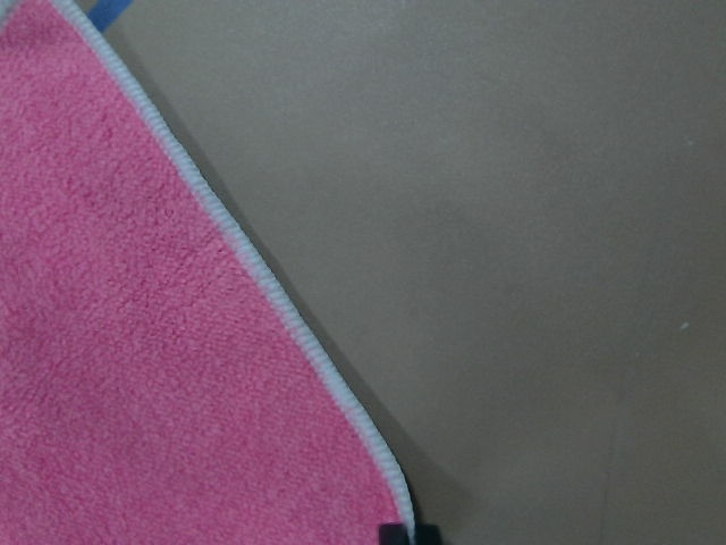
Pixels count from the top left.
Input: Hey, which is nearer the camera, the surface at (x=15, y=253) or the surface at (x=589, y=28)? Tell me briefly.
Output: It's the surface at (x=589, y=28).
Input: Hey, which is nearer the camera, the surface at (x=416, y=270) or the surface at (x=60, y=65)? Tell me briefly.
Output: It's the surface at (x=416, y=270).
Input: What's the range from the camera to the surface at (x=602, y=449)? Use centimetres. Round it. Tell me briefly.
Output: I'd say 15 cm.
Input: Estimate depth: the surface at (x=247, y=337). Use centimetres. Round it. Tell me briefly.
Output: Depth: 17 cm.
Input: what is distance between the surface at (x=15, y=253) and the surface at (x=416, y=270)
Use centimetres. Round it. Tell me briefly.
Output: About 14 cm apart.
Input: Kindly provide the distance between the surface at (x=589, y=28) and the surface at (x=60, y=65). Use centimetres. Round it. Tell me briefly.
Output: Just about 18 cm.
